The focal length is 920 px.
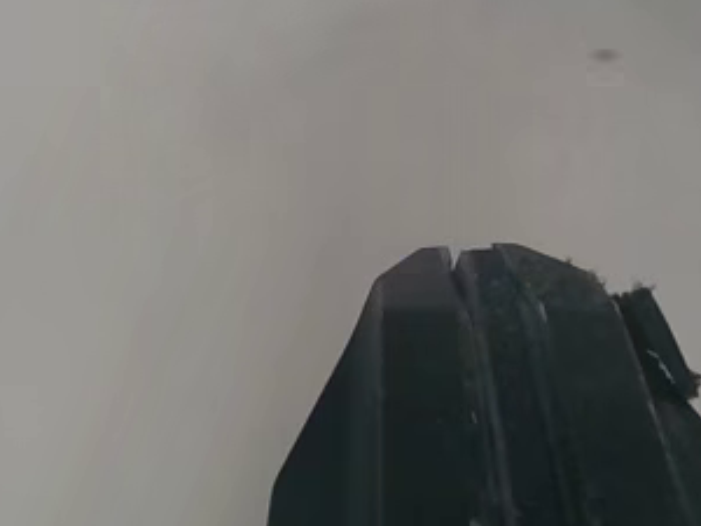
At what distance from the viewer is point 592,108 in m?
0.251

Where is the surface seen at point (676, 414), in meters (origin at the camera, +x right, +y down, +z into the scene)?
(0.024, 0.011, 0.067)

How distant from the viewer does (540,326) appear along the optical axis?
0.230ft

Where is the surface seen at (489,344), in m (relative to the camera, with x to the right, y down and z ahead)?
(0.010, 0.006, 0.069)

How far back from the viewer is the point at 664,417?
0.217 feet

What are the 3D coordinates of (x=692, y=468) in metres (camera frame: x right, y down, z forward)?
(0.024, 0.014, 0.063)

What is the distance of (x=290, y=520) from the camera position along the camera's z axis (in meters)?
0.065

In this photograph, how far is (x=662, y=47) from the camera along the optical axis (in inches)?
10.23

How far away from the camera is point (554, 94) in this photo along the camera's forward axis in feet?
0.839

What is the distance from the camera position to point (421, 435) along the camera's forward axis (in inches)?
2.48

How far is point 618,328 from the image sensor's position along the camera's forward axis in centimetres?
7.1

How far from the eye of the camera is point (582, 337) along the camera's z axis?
69 mm
